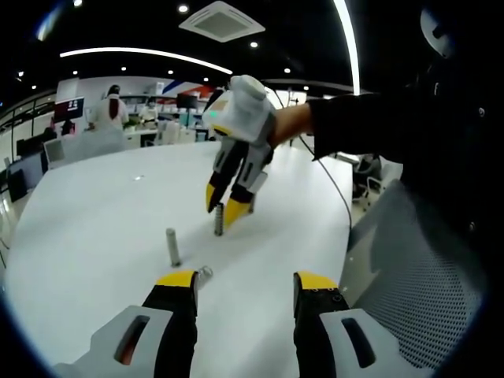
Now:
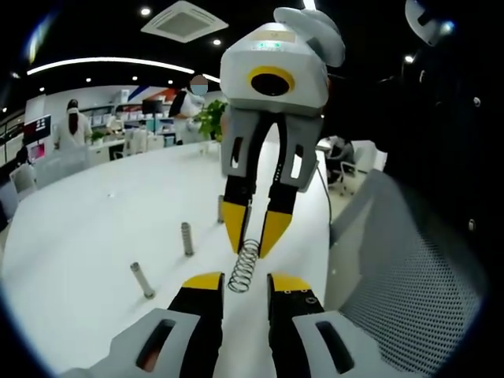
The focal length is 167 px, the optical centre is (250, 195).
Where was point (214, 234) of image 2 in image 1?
[243, 221]
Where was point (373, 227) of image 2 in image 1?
[389, 232]
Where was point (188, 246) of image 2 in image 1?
[219, 225]
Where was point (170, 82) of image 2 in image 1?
[206, 79]
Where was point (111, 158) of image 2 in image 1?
[142, 145]
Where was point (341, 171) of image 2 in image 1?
[367, 186]
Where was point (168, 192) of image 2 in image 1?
[201, 180]
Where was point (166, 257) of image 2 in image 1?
[196, 234]
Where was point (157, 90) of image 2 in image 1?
[193, 86]
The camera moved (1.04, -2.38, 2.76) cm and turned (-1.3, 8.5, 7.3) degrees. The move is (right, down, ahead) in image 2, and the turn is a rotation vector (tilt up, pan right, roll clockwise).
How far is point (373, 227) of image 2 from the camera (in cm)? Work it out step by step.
Same point in image 1: (389, 232)
Lens distortion: too large to triangulate
Depth ≈ 21.3 cm
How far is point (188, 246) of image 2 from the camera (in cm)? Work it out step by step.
Same point in image 1: (219, 225)
Lens distortion: too large to triangulate
Depth ≈ 23.7 cm
